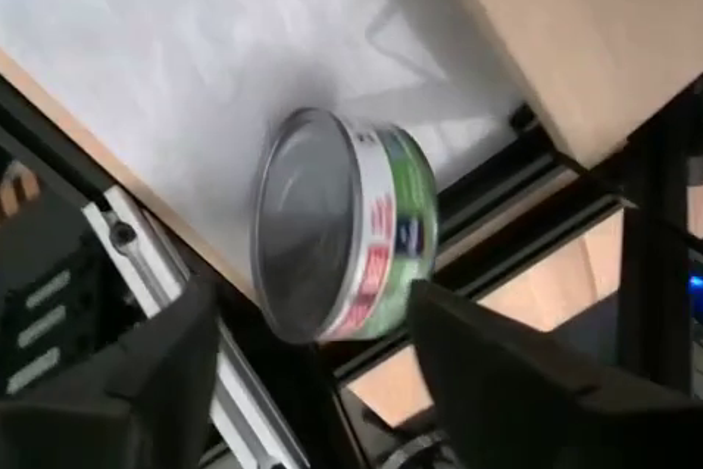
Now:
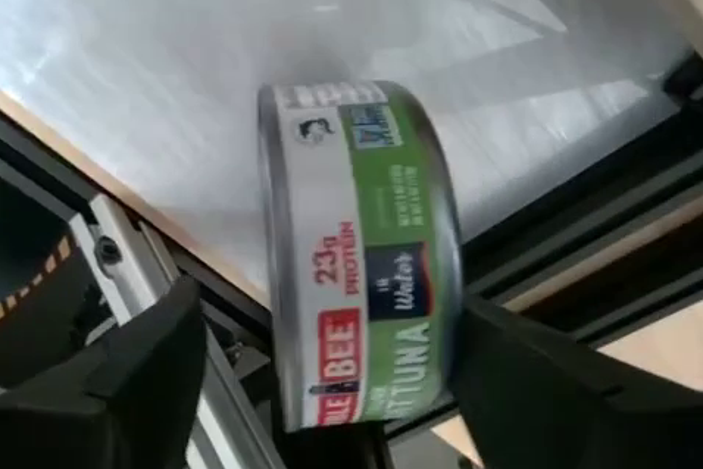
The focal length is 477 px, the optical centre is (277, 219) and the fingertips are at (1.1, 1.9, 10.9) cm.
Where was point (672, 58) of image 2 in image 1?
[513, 104]
